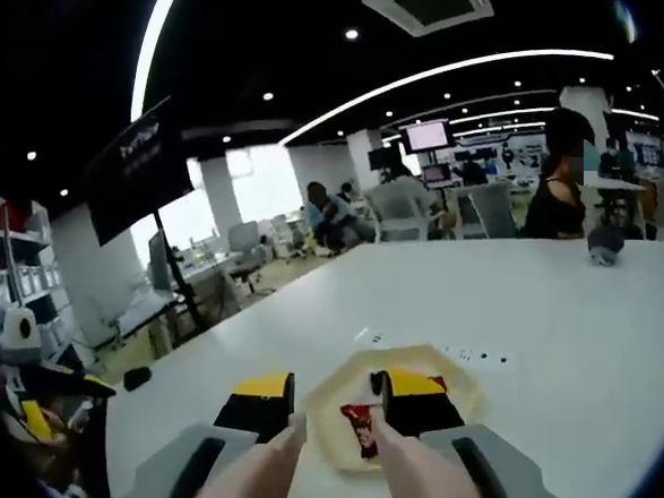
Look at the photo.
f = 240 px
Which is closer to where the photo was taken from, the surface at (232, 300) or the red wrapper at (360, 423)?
The red wrapper at (360, 423)

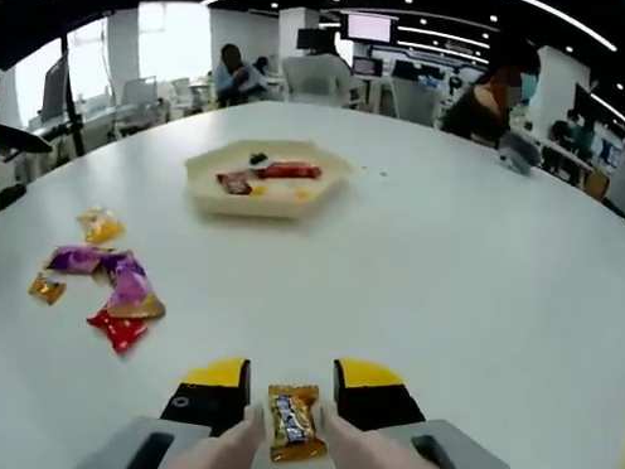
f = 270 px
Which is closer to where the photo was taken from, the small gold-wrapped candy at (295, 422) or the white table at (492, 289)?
The small gold-wrapped candy

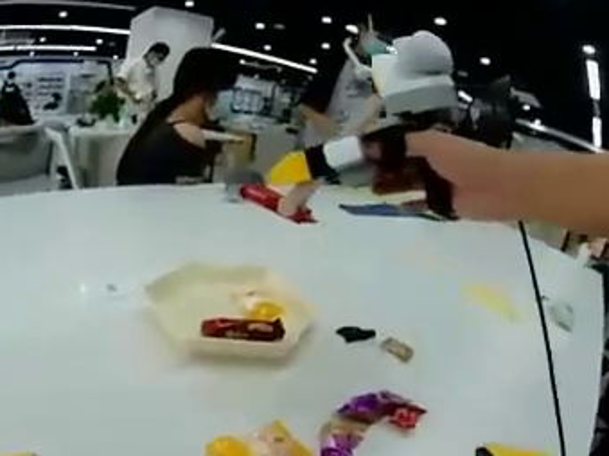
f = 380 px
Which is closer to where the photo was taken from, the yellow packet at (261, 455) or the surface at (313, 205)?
The yellow packet at (261, 455)

